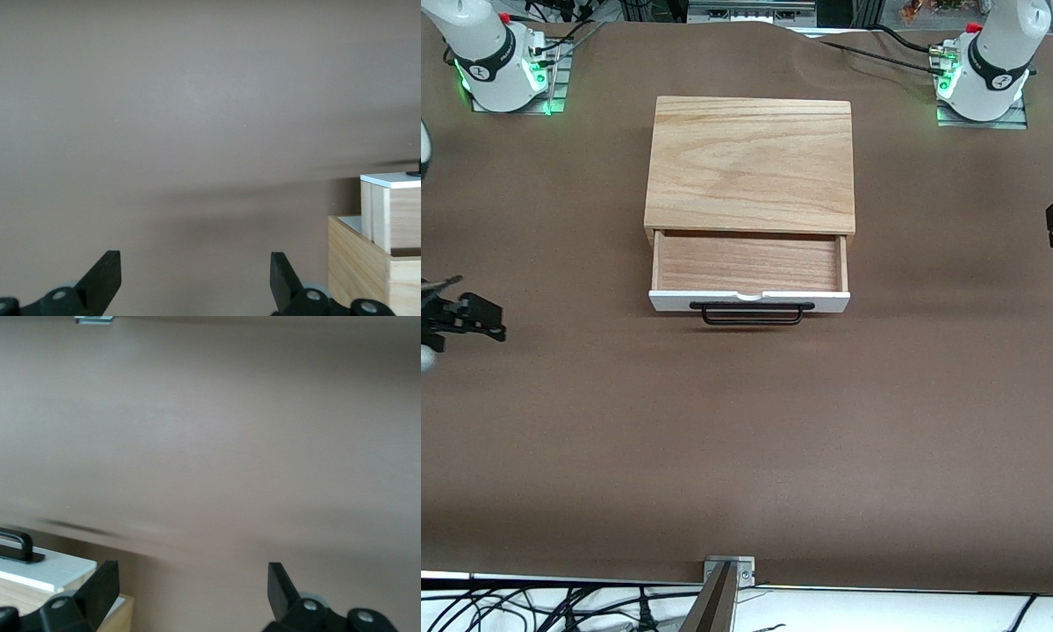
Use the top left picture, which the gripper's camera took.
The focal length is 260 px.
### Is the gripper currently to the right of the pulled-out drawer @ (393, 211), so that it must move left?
no

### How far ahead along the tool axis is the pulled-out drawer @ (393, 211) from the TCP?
205 millimeters

